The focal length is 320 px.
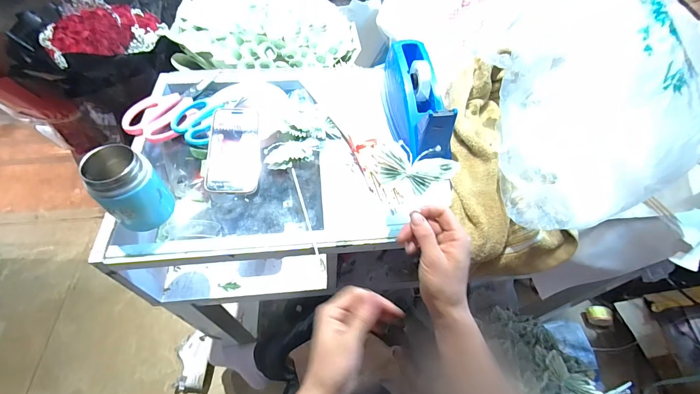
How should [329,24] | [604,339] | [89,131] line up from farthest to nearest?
[89,131] > [604,339] > [329,24]

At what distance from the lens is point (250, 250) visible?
43.7 cm

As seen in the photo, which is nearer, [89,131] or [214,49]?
[214,49]

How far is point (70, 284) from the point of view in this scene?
1.118 metres

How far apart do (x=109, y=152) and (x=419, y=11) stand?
2.814 feet

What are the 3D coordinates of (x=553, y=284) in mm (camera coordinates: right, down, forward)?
(313, 135, 498)

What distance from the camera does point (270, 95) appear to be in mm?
578

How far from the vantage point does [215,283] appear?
565 millimetres

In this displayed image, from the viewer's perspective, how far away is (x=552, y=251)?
0.454m

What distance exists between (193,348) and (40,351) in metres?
0.507

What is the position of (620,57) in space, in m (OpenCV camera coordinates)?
(0.324, -0.167, 0.387)

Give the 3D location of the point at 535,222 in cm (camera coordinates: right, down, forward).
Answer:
(23.5, 3.3, 41.0)

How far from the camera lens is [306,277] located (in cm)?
57.9

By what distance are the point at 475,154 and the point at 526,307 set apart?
82.9 cm

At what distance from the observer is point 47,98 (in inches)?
45.98

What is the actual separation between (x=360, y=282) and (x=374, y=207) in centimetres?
17.3

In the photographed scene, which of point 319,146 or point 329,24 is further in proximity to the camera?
point 329,24

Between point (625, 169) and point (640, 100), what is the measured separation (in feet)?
0.264

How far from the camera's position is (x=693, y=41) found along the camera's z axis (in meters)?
0.490

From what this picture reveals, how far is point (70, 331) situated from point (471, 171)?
1.315 meters

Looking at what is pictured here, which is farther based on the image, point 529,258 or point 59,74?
point 59,74

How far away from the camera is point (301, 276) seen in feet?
1.902

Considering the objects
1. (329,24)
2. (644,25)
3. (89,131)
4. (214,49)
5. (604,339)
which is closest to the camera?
(644,25)
